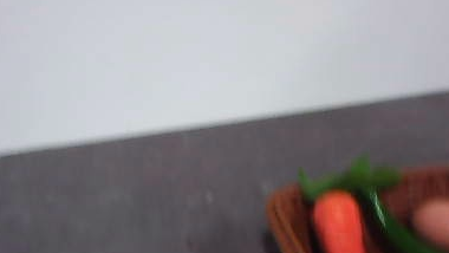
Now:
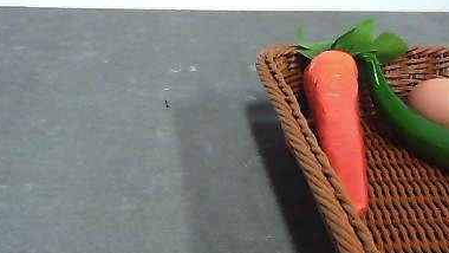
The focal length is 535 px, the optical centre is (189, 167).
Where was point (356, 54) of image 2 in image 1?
[356, 190]
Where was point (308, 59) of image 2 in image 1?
[313, 202]
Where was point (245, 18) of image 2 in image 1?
[251, 129]
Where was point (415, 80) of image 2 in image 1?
[415, 203]
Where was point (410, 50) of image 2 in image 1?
[407, 176]
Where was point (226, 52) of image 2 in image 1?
[238, 173]
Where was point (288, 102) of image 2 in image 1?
out of view
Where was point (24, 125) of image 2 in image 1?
out of view
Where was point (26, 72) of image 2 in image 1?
[60, 225]
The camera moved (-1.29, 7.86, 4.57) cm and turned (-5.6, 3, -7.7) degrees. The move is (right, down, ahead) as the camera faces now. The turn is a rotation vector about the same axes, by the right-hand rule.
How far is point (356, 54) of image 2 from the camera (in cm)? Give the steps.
In image 1: (356, 190)
Lens distortion: small
With the camera's turn undone = (356, 190) rotated by (5.6, -3, 7.7) degrees = (325, 158)
Disparity in y = 158 − 54 = 104 px
Pixels from centre = 158 − 167 = -9 px
Depth = (focal length × move down − pixels from centre × move ahead) / disparity = (535 × 7.86 − (-9) × 4.57) / 104 = (4205.1 − (-41.13)) / 104 = 4246.23 / 104 = 40.8 cm
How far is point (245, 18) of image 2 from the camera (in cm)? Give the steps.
In image 1: (251, 129)
Lens distortion: small
With the camera's turn undone = (251, 129) rotated by (5.6, -3, 7.7) degrees = (231, 83)
Disparity in y = 83 − 18 = 65 px
Pixels from centre = 83 − 167 = -84 px
Depth = (focal length × move down − pixels from centre × move ahead) / disparity = (535 × 7.86 − (-84) × 4.57) / 65 = (4205.1 − (-383.88)) / 65 = 4588.98 / 65 = 70.6 cm
